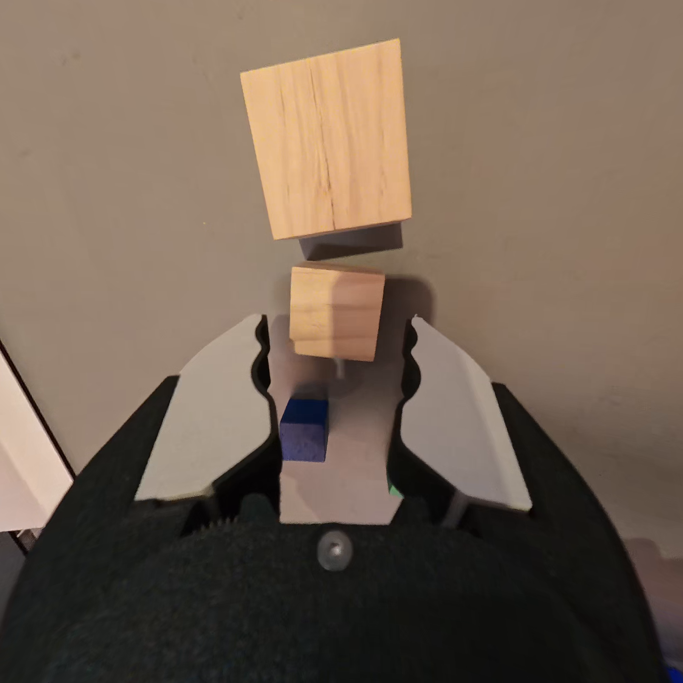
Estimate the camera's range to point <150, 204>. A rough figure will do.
It's about 6 inches away.
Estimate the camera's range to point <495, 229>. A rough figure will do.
It's about 6 inches away.
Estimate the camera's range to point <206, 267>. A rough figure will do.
It's about 7 inches away.
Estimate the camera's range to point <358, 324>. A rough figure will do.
It's about 5 inches away.
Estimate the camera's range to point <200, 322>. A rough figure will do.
It's about 7 inches away.
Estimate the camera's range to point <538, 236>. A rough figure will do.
It's about 6 inches away.
